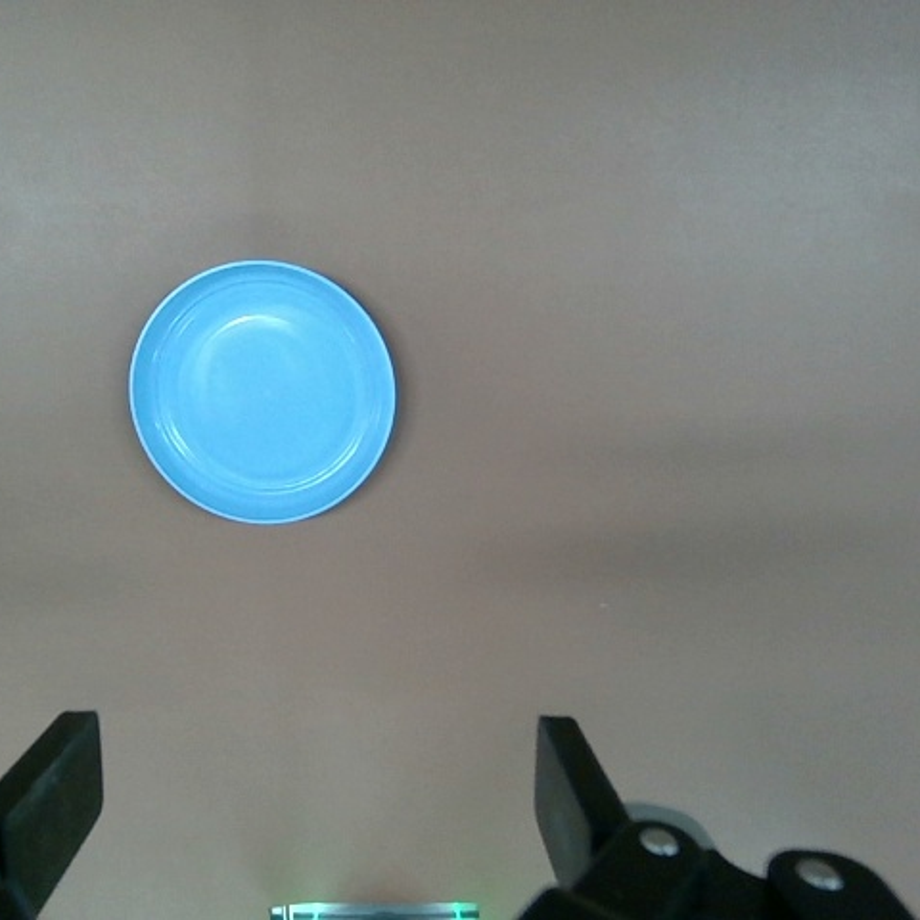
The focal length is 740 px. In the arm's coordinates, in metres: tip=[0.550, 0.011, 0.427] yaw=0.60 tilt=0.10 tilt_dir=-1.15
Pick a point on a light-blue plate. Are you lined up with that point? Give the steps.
Light-blue plate: pixel (261, 365)
Spot straight below the gripper: (363, 427)
Offset right in the picture ≈ -0.077 m
Offset up in the picture ≈ 0.048 m
Picture right, in the arm's axes = (cos(yaw), sin(yaw)) = (cos(0.60), sin(0.60)) = (0.825, 0.565)
Picture up, in the arm's axes = (-sin(yaw), cos(yaw)) = (-0.565, 0.825)
Move = offset right · picture right + offset up · picture up = -0.077 · (0.825, 0.565) + 0.048 · (-0.565, 0.825) = (-0.091, -0.004) m
New position = tip + move = (0.550, 0.011) + (-0.091, -0.004) = (0.459, 0.007) m
Length of the move = √((-0.091)² + (-0.004)²) = 0.091 m
Lined up (within 0.02 m)? 0.091 ≥ 0.02, so no
